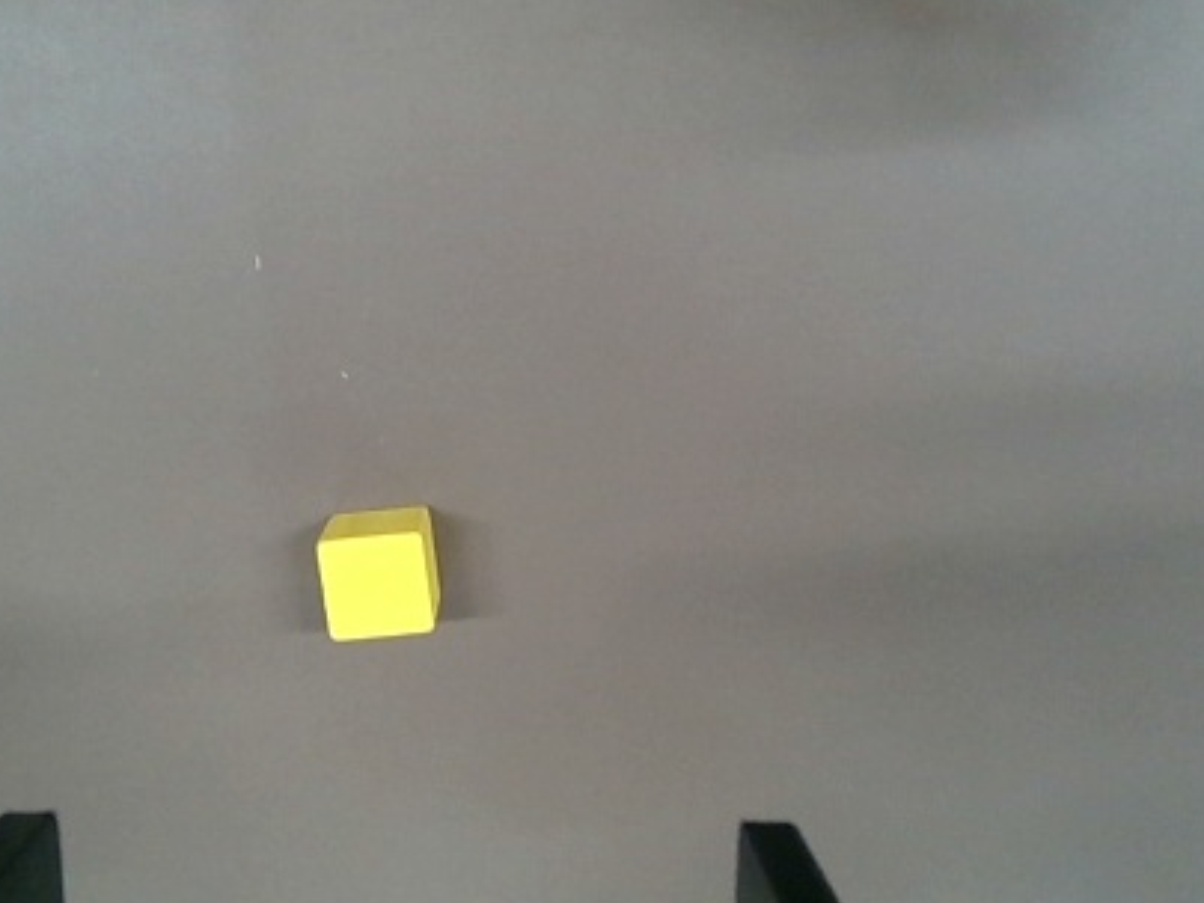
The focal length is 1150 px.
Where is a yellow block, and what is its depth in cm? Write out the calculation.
Location: (376, 553)
Opposite edges: (323, 580), (435, 567)
Apparent size = sqrt((435 - 323)^2 + (580 - 567)^2) = 113 px
Physical size ≈ 5.2 cm
Distance from the camera = focal length * physical size / apparent size = 1150 * 5.2 / 113 = 52.9 cm
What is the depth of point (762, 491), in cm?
57.0
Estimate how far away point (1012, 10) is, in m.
0.52
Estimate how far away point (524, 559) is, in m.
0.58
